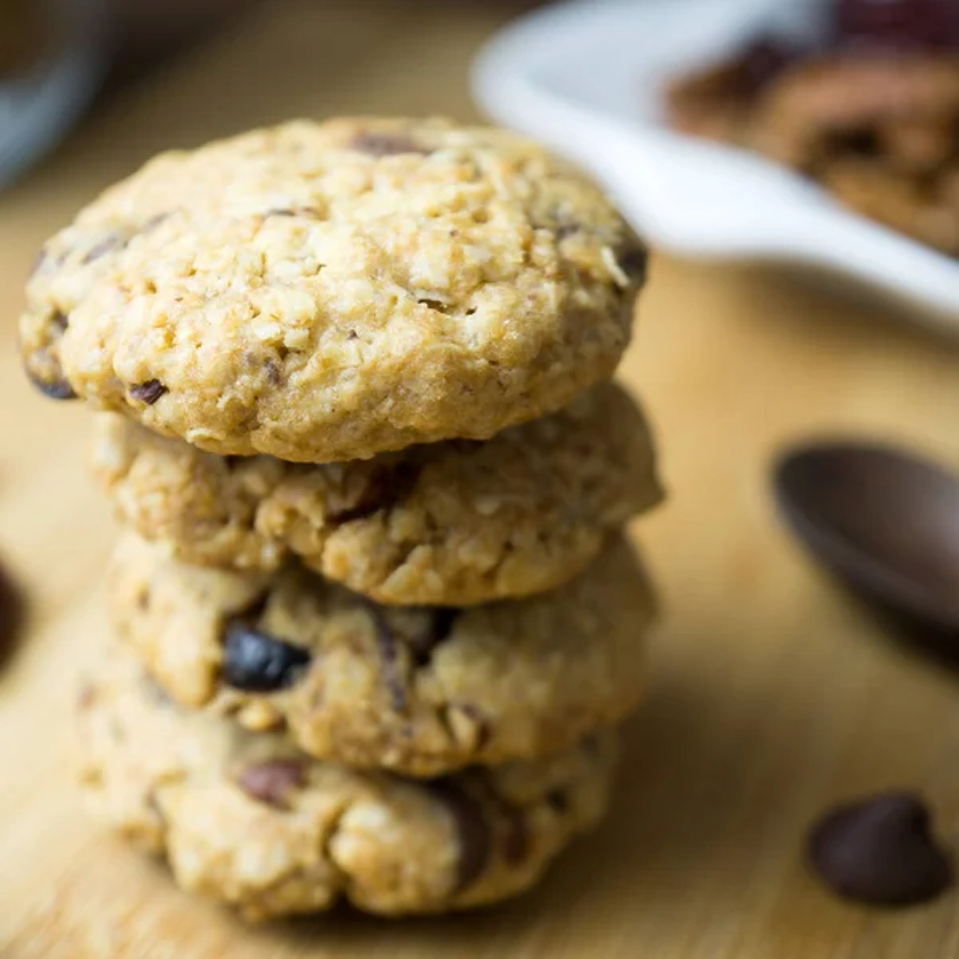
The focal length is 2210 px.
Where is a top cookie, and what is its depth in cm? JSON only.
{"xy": [338, 291], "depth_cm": 17.7}
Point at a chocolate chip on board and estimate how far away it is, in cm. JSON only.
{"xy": [881, 852], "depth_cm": 21.0}
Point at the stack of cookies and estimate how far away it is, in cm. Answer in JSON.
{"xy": [354, 510], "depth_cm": 18.7}
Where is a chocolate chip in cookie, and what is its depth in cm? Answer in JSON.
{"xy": [465, 830], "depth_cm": 20.2}
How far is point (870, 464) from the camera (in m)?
0.259
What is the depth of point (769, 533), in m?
0.266
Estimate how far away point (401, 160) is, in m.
0.193
